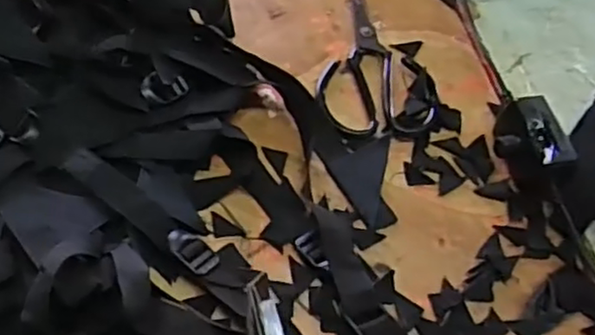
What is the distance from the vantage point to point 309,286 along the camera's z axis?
0.50 metres

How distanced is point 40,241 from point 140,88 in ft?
0.54

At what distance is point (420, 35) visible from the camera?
2.093ft

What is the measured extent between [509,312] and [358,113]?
0.20 metres

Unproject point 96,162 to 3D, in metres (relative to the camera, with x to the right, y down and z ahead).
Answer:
(-0.156, -0.004, 0.500)

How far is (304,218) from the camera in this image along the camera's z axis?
0.52 metres

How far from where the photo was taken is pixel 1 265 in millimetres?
426

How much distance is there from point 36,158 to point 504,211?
1.193 ft

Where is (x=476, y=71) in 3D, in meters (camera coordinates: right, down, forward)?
(0.153, -0.084, 0.618)

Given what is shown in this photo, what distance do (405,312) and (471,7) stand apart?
0.31 metres

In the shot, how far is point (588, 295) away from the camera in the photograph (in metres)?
0.51

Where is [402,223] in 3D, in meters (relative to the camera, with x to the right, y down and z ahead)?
(0.078, 0.044, 0.530)

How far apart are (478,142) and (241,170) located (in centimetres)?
19.9

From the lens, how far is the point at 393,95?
0.59 metres

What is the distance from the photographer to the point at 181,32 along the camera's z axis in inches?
23.48

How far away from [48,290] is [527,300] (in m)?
0.34

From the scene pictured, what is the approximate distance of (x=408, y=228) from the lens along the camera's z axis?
52.8 centimetres

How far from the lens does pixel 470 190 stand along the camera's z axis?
55.4 cm
